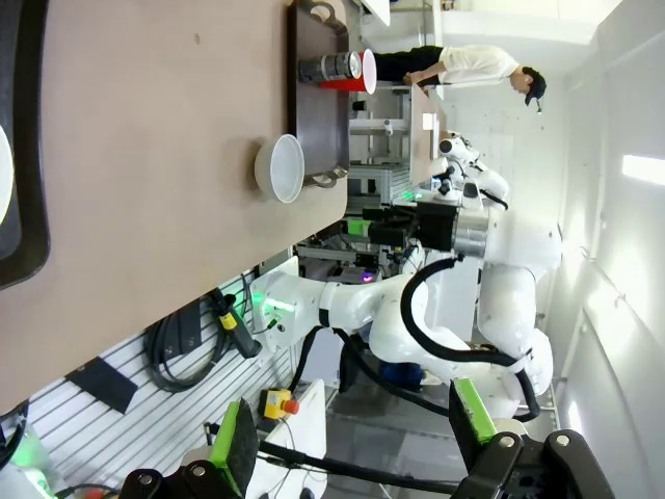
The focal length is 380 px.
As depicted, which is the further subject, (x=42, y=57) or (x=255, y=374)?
(x=255, y=374)

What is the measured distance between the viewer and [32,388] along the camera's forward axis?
0.945 feet

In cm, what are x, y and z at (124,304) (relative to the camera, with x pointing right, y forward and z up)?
(-24.7, 41.9, -5.7)

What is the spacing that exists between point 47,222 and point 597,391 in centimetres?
382.3

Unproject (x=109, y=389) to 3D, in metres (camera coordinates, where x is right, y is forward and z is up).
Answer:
(-0.360, 0.535, -0.220)

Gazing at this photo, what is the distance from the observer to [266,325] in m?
0.955

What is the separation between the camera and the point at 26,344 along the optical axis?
0.926ft

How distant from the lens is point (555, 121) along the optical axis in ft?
11.710

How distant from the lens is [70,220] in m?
0.325

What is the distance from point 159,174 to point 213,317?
434 mm

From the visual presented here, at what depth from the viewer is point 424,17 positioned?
282.7 cm

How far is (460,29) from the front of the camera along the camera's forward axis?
9.519 feet

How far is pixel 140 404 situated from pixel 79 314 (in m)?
0.388

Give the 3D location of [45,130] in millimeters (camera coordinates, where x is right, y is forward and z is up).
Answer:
(-260, 269, 119)

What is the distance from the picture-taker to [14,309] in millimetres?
265

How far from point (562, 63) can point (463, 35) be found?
124.4 cm

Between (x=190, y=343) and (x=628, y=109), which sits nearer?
(x=190, y=343)

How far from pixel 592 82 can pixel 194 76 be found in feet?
13.564

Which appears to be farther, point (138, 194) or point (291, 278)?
point (291, 278)

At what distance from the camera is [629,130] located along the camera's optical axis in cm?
233.1

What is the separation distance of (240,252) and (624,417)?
314.9 centimetres

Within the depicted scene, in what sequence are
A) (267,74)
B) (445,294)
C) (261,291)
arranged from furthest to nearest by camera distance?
1. (445,294)
2. (261,291)
3. (267,74)

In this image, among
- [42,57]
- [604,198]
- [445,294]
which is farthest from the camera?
[604,198]
